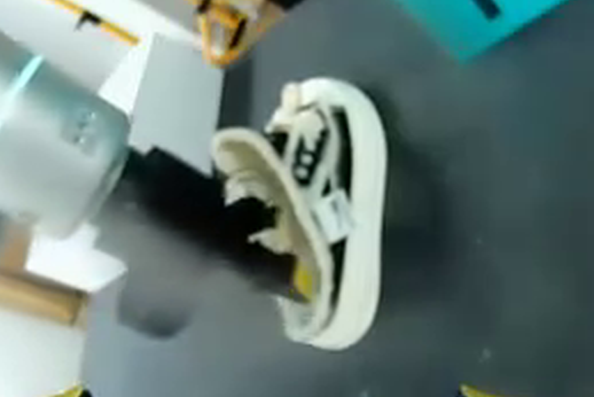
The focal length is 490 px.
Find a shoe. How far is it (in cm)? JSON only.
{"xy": [317, 159], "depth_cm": 39.0}
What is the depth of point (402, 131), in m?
0.427
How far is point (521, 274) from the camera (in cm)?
29.4
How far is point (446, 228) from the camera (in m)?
0.355
